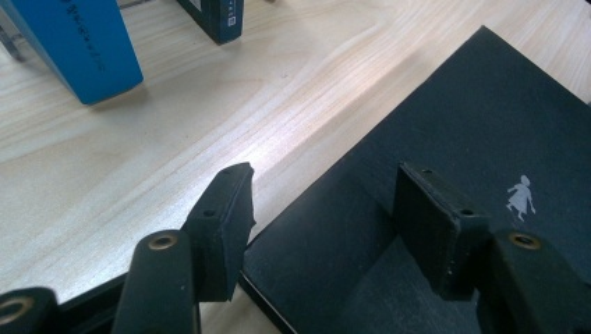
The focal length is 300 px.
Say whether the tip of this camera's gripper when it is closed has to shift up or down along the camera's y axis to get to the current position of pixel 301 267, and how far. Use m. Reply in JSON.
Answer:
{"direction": "down", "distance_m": 0.023}

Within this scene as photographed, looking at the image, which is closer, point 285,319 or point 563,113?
point 285,319

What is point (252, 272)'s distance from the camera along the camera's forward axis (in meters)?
0.089

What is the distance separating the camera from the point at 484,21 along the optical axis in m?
0.275

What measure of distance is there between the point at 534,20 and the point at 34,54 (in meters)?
0.413

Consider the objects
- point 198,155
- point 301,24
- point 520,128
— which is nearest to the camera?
point 198,155

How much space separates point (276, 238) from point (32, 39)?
0.108 meters

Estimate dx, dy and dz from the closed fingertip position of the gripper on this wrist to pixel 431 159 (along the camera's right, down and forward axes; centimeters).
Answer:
(5.1, -1.1, 2.2)

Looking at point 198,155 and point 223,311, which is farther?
point 198,155

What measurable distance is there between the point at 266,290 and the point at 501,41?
20.9 cm

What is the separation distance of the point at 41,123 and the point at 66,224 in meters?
0.048

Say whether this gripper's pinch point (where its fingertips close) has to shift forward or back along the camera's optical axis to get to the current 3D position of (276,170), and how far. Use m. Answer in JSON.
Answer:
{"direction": "forward", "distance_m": 0.036}

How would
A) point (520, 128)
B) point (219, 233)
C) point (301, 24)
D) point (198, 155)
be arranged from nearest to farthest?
point (219, 233) → point (198, 155) → point (520, 128) → point (301, 24)

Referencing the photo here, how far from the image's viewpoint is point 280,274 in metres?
0.090

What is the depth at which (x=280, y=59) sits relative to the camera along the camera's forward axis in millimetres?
183

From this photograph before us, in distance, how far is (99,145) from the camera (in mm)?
131

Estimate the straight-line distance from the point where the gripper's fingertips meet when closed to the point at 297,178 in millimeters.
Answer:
38

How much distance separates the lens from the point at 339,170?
0.117m

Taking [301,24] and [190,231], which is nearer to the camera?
[190,231]

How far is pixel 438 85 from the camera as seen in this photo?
0.541 feet

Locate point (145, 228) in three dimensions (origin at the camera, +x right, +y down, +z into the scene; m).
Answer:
(-0.061, 0.025, 0.122)

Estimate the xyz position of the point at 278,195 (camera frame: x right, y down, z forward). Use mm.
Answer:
(-9, 14, 144)

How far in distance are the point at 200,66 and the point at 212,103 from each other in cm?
2.5

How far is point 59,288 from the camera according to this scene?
0.347 feet

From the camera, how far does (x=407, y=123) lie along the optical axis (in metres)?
0.145

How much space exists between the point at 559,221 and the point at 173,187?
0.173 meters

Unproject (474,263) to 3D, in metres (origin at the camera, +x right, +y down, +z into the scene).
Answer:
(0.042, 0.023, 0.070)
